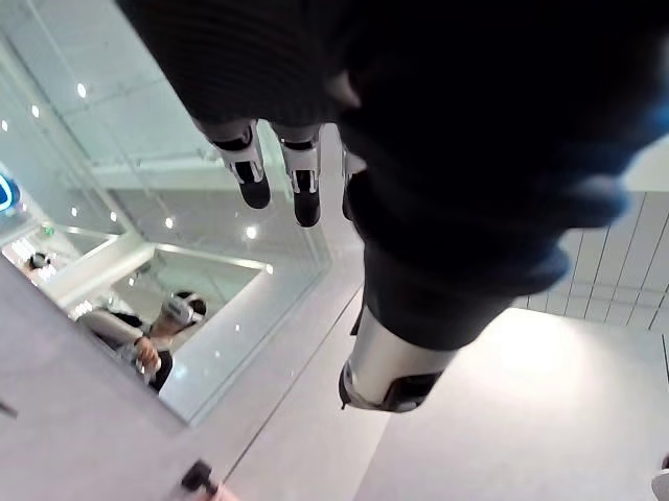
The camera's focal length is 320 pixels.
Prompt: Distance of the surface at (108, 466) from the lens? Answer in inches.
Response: Somewhere near 24.5 in.

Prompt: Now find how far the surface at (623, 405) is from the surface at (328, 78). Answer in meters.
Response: Roughly 1.417 m.

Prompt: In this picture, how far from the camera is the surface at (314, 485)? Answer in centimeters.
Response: Close to 94.3 cm.

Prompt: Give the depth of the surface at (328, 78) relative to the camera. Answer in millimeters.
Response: 51 mm, roughly.

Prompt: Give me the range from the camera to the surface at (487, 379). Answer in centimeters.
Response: About 118.1 cm.

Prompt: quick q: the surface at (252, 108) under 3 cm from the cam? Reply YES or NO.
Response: NO

